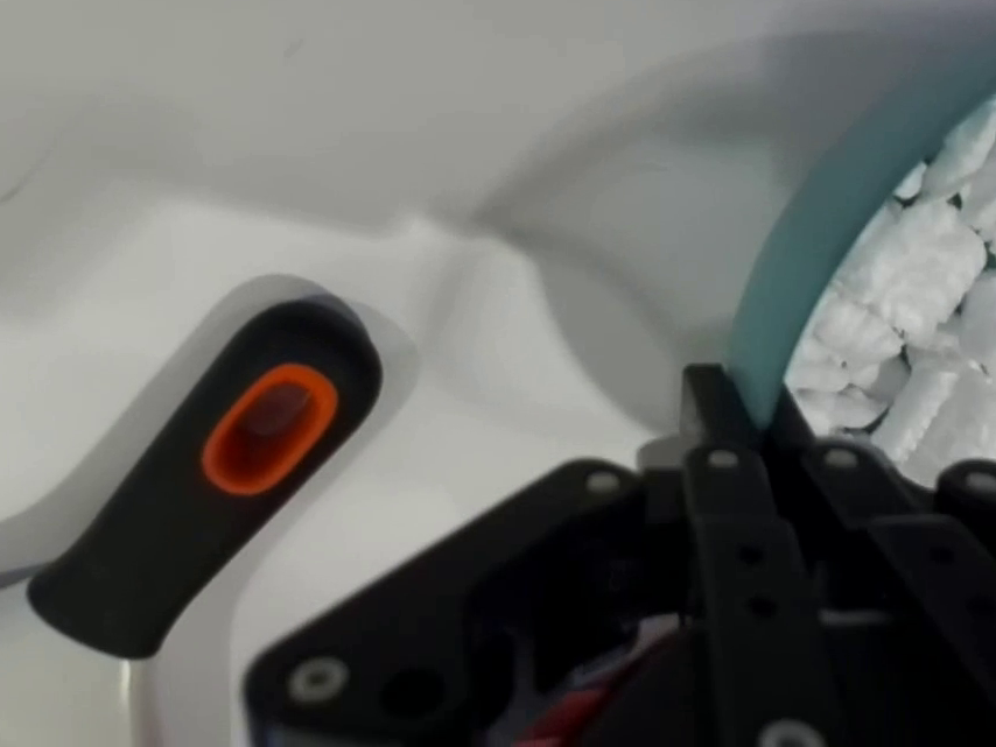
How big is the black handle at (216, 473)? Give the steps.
Actual size ≈ 10.4 cm
Endpoints: (75, 639), (351, 317)
Size in pixels = √((351 - 75)² + (639 - 317)²) = 424 px
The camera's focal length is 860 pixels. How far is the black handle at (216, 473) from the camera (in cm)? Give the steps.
Distance from the camera = focal length · actual size / size in pixels = 860 · 10.4 / 424 = 21.1 cm
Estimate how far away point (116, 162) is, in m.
0.197
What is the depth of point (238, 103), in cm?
19.5
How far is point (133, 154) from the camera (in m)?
0.196
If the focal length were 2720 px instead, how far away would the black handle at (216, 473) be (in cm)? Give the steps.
Distance from the camera = focal length · actual size / size in pixels = 2720 · 10.4 / 424 = 66.7 cm
